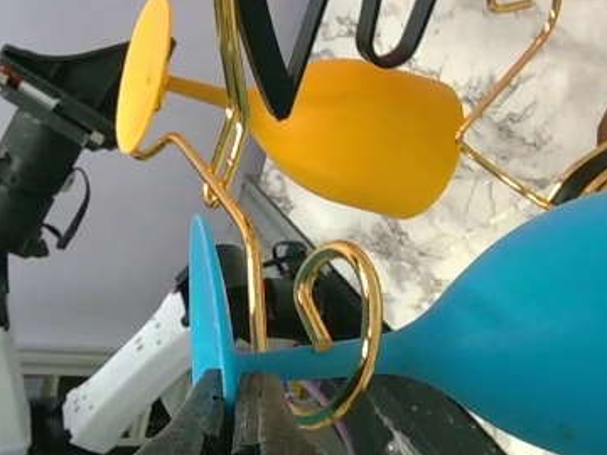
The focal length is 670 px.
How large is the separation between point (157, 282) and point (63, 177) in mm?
445

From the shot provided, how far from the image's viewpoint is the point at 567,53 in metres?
0.457

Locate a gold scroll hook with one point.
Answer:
(334, 336)

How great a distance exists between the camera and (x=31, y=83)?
0.477 metres

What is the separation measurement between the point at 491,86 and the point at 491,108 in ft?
0.056

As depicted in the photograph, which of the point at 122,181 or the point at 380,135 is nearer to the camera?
the point at 380,135

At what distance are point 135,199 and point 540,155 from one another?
1.860ft

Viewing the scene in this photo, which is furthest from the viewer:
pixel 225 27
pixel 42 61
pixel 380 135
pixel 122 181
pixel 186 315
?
pixel 122 181

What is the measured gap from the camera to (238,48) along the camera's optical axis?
8.98 inches

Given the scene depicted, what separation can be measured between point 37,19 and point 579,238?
0.726m

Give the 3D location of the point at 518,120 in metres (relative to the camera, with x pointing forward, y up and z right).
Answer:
(0.489, 0.075, 0.152)

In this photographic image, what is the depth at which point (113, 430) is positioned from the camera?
66.3 cm

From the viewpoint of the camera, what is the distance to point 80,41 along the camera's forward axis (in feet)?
2.552

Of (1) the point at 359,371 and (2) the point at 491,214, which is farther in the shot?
(2) the point at 491,214

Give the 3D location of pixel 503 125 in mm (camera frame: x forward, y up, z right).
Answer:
(502, 73, 145)

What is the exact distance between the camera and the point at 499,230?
19.26 inches

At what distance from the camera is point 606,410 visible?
0.533 ft

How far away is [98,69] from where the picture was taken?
0.495 meters
